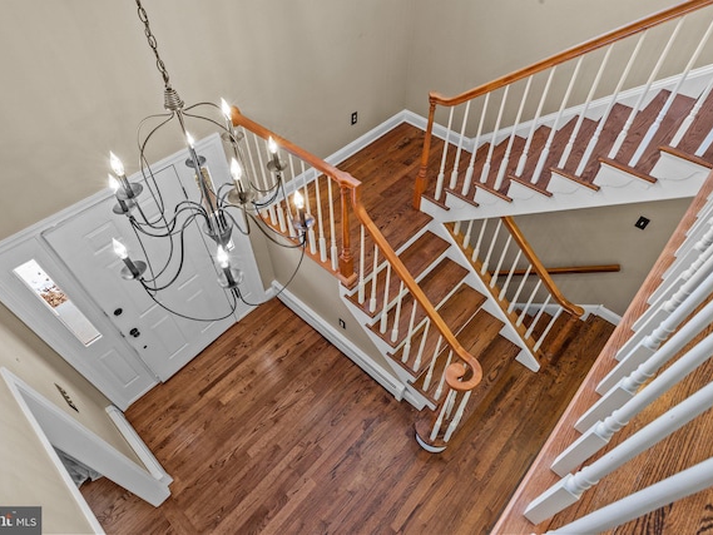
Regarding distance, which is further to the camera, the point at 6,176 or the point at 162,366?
the point at 162,366

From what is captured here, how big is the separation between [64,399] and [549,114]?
4315mm

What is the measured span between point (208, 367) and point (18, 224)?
209cm

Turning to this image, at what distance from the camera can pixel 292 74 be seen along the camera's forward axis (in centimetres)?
339

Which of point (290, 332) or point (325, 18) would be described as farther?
point (290, 332)

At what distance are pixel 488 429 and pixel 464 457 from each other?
1.07 feet

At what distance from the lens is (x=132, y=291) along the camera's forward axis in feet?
10.6

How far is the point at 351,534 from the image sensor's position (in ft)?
9.79

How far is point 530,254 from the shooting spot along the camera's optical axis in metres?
3.66

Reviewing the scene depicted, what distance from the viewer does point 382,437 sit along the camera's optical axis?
11.4 feet

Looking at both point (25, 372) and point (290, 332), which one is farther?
point (290, 332)

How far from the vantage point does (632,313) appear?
1.60 meters

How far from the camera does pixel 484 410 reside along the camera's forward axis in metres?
3.50

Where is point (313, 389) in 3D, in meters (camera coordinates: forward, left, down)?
(3.79, 0.40, 1.16)

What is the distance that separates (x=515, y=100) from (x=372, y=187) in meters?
1.55

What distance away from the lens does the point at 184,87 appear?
2.78 metres

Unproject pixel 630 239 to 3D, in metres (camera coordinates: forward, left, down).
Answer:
(3.69, -2.54, -0.25)

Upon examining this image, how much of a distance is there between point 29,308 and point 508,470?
3.67m

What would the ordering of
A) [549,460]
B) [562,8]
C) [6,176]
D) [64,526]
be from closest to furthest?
[549,460] < [64,526] < [6,176] < [562,8]

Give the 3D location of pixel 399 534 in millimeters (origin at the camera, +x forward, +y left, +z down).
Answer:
(2979, -320, 1997)

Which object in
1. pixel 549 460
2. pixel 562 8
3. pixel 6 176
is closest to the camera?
pixel 549 460

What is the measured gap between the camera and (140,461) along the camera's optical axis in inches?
125

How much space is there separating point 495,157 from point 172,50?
8.69 ft
